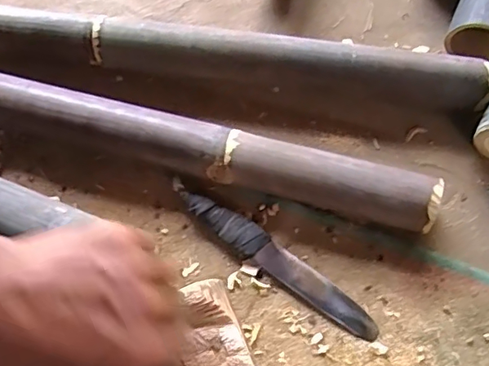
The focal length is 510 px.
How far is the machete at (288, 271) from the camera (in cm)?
57.6
